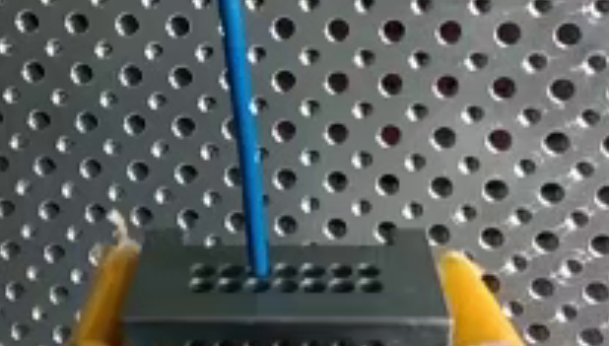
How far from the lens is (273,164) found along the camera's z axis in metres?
0.347

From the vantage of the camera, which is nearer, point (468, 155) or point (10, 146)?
point (468, 155)

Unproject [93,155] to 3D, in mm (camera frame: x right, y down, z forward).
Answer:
(-86, -7, 357)

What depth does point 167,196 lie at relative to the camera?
0.363 metres

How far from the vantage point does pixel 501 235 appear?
1.146 feet

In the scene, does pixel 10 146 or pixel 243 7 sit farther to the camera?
pixel 10 146

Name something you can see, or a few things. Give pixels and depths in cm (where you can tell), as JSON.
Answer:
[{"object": "blue cable", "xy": [235, 25]}, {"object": "connector", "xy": [285, 329]}, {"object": "perforated table", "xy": [601, 69], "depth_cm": 31.7}]

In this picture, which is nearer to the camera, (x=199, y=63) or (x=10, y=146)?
(x=199, y=63)

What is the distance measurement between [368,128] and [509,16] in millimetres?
65

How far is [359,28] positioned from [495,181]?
8.0cm

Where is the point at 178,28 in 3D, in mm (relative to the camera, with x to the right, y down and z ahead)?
(-48, -55, 337)

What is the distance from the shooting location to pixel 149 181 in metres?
0.358

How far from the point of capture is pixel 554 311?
35.6 cm

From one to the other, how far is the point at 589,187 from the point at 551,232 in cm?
2.3

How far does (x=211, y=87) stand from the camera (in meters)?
0.339

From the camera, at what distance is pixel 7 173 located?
36.6 centimetres

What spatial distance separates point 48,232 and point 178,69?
0.094m

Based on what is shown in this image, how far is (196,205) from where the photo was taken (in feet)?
1.178
